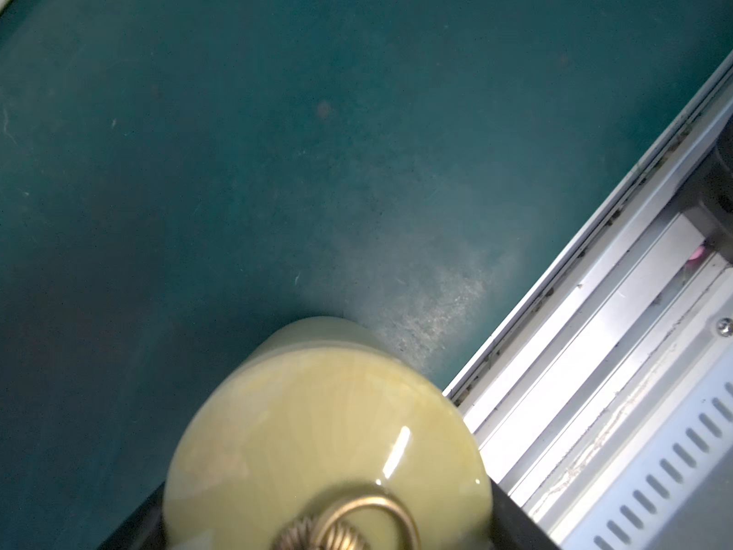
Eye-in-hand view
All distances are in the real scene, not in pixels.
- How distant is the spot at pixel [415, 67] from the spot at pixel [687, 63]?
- 0.150 m
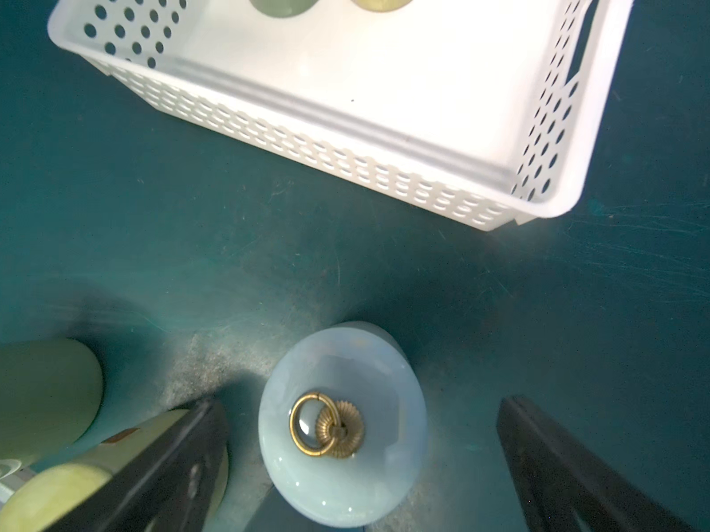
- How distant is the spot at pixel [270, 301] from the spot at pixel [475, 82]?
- 0.246 m
